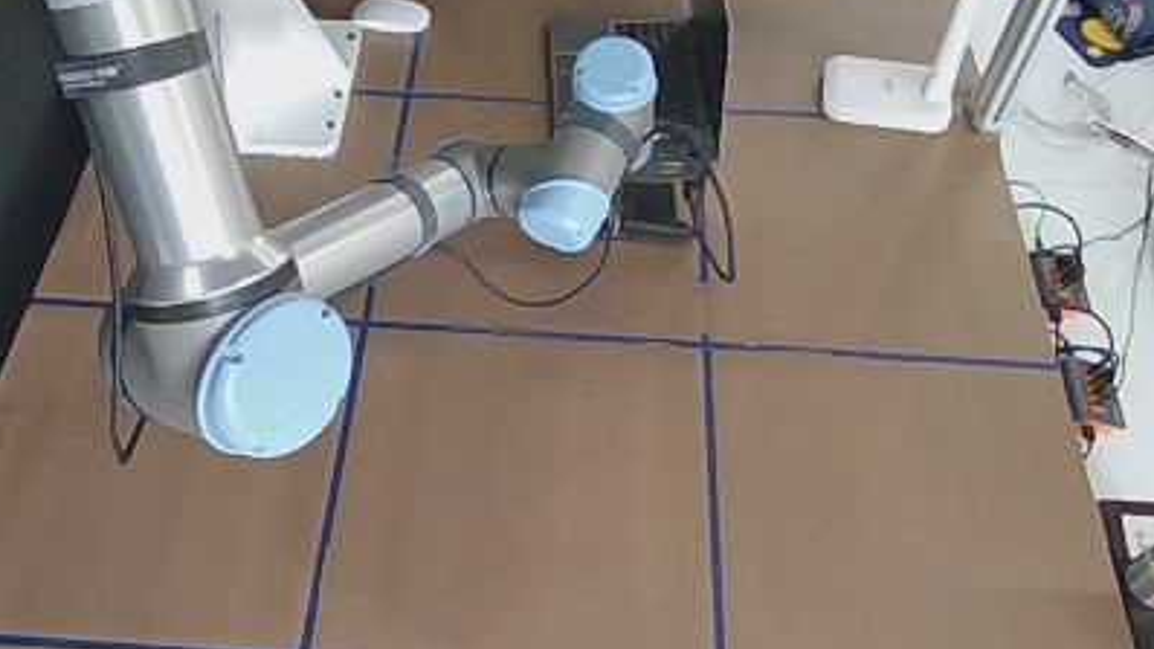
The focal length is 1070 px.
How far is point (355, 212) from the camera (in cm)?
95.6
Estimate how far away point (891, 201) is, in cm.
137.5
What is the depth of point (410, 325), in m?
1.26
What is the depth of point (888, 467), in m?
1.15
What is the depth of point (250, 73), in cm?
137.8
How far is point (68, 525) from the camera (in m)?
1.11
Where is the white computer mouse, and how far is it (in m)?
(384, 13), 1.555 m
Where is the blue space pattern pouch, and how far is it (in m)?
(1117, 10), 1.720 m
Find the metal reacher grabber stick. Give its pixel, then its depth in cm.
(1080, 108), 162.2 cm
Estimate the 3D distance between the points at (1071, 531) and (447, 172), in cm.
73.4
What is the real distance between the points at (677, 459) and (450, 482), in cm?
24.4
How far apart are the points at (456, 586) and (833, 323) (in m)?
0.55
